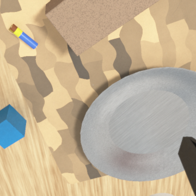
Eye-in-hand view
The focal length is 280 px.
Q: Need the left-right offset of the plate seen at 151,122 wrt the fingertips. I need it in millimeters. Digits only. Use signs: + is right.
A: 154
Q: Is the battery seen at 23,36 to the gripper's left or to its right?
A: left
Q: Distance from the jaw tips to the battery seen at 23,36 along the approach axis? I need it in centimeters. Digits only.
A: 27.6
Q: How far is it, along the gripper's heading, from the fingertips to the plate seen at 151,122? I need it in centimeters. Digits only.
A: 28.6
